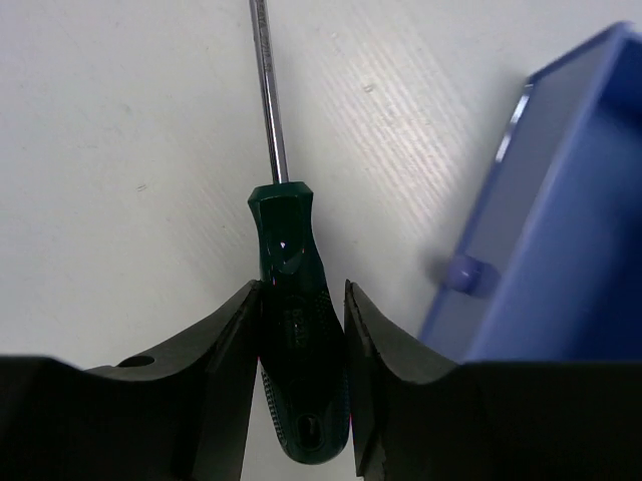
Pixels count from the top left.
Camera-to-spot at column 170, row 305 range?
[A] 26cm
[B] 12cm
[A] 26cm
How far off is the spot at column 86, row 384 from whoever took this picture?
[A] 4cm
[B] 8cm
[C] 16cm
[A] 4cm
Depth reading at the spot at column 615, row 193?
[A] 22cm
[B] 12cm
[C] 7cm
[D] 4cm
[A] 22cm
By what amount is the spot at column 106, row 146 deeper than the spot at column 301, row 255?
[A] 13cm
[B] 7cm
[A] 13cm
